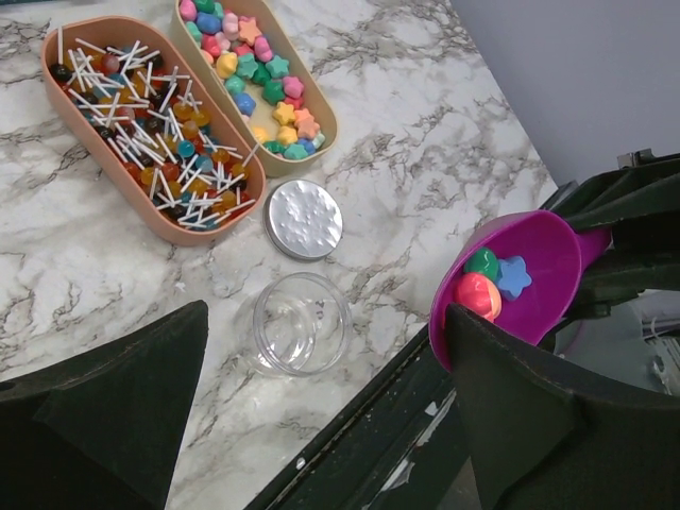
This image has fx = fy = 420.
If I'm looking through this camera, how far away is pixel [17, 112]? Give it in millimetres. Leave out the unit. -> 312
For the log: distance between pixel [73, 214] and pixel [17, 112]? Give it in millimetres. Leave out the unit. -> 88
Camera distance of pixel [635, 445]? Give it in millimetres. Leave out the unit. -> 52
does pixel [231, 67] sit closer to the lens than pixel [73, 214] does
(Y/N) -> N.
